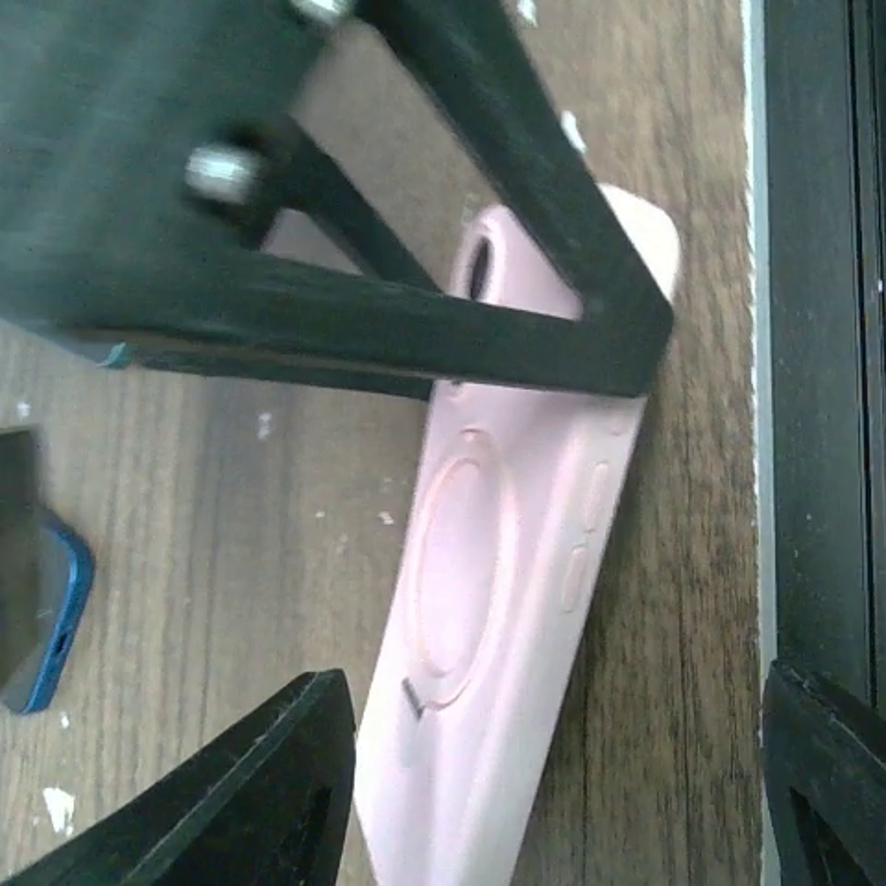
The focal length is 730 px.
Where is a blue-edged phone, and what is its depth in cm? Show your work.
Pixel: (69, 567)
Edges: (28, 714), (72, 531)
Span in the image = √((72 - 28)² + (714 - 531)²) = 188 px
Actual span ≈ 7.0 cm
Distance = focal length · actual span / span in the image = 730 · 7.0 / 188 = 27.2 cm
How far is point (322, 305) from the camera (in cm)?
7.9
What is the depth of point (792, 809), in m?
0.083
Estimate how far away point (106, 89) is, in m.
0.062
